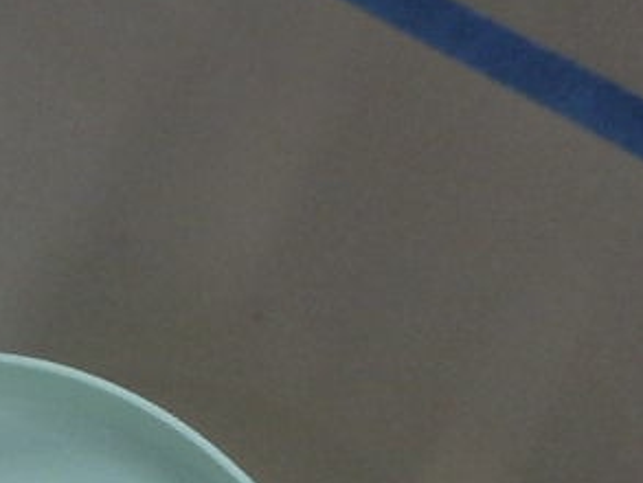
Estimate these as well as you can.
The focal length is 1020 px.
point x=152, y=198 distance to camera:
8.3 inches
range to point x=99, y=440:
8.0 inches
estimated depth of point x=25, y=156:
8.7 inches
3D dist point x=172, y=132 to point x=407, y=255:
2.2 inches
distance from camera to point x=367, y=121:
7.9 inches
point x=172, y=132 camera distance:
8.4 inches
